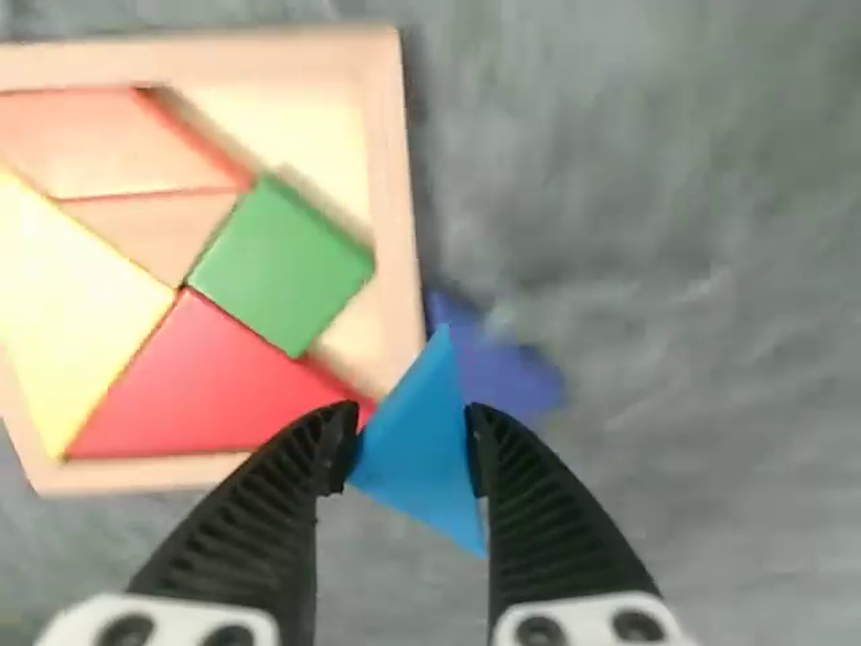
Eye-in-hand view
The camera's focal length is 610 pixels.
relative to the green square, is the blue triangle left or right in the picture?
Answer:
right
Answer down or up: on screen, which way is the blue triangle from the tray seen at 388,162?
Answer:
down
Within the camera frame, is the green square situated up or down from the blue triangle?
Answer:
up
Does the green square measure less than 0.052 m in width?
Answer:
yes
